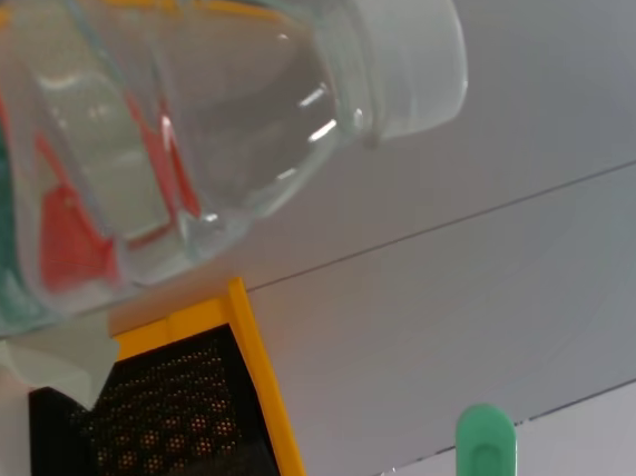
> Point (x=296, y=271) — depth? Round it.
The camera is separated from point (x=296, y=271) by 54 cm.
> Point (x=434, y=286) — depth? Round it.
The camera is separated from point (x=434, y=286) by 61 cm.
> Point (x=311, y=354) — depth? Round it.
The camera is separated from point (x=311, y=354) by 63 cm.
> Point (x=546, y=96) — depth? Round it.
The camera is separated from point (x=546, y=96) by 49 cm.
